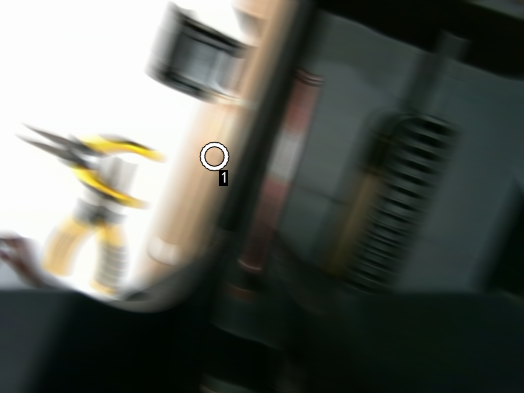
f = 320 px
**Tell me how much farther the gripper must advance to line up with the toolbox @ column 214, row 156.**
approx. 6.0 cm

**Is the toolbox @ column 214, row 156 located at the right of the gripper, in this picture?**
nope

